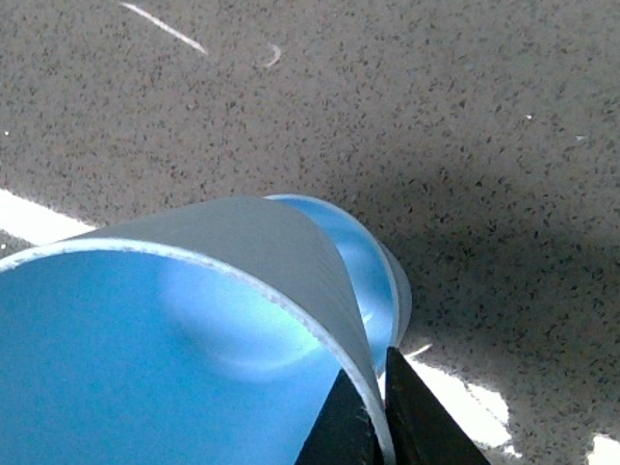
(1) what is distance of pixel (606,419) to the camera
Solution: Maybe 22.1 cm.
(2) Determine whether pixel (353,427) or pixel (331,131) is closer to the camera.
Solution: Pixel (353,427) is closer to the camera.
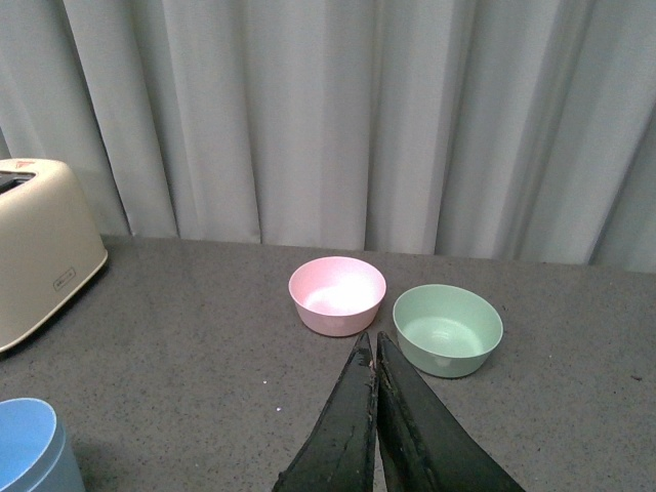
(3) what is distance of pixel (13,89) to the camera
Solution: Maybe 55.5 cm.
(4) Determine whether pixel (58,246) or pixel (583,233) is closer to the camera.
Solution: Pixel (58,246) is closer to the camera.
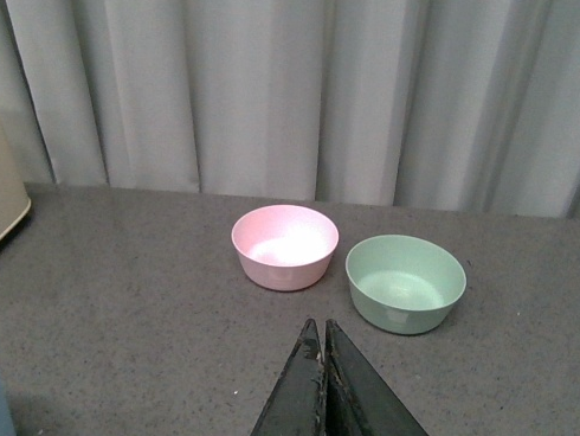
(5) what is distance of pixel (416,372) to the camera
Solution: Maybe 42.4 cm.
(6) Determine whether pixel (57,5) or pixel (513,202) is closer to the camera.
Solution: Pixel (57,5) is closer to the camera.
